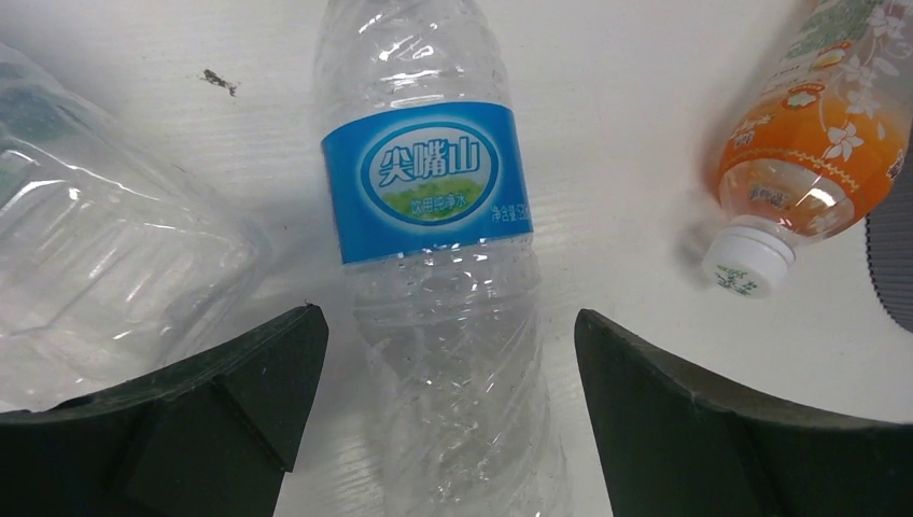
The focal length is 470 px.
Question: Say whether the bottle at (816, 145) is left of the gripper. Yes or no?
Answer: No.

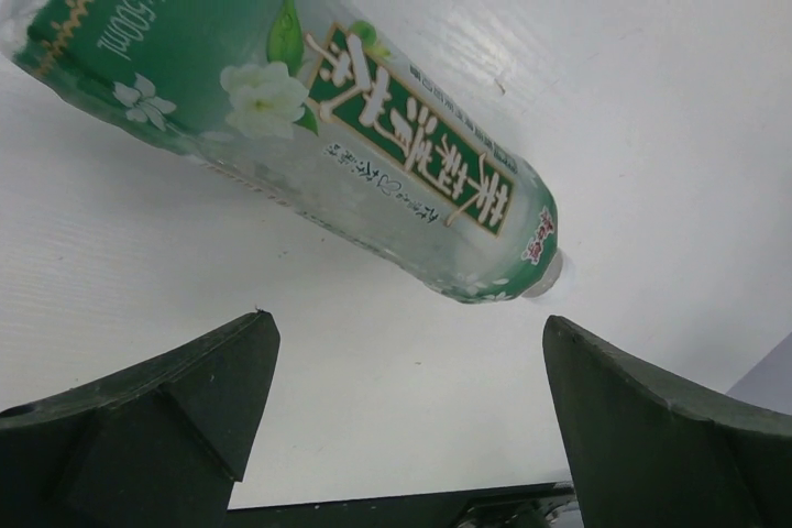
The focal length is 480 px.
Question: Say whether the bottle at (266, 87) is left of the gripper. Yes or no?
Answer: Yes.

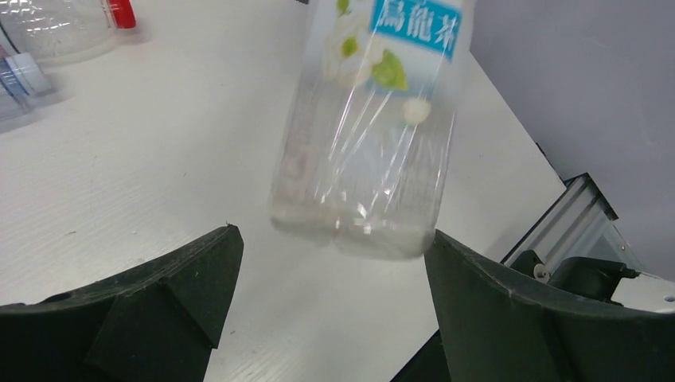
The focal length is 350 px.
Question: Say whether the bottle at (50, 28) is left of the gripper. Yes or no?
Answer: Yes.

